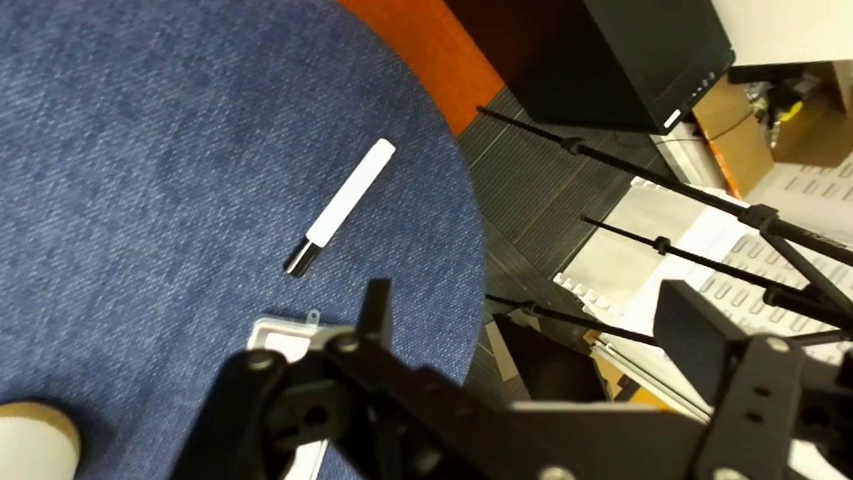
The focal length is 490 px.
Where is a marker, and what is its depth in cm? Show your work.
Location: (333, 215)
Edge pixels: (289, 274), (389, 141)
Size in the image = √((389 − 289)² + (274 − 141)²) = 166 px
Physical size ≈ 14.0 cm
Distance from the camera = focal length × physical size / size in the image = 490 × 14.0 / 166 = 41.3 cm
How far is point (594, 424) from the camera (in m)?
0.092
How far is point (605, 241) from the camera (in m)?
1.303
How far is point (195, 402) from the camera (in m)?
0.427
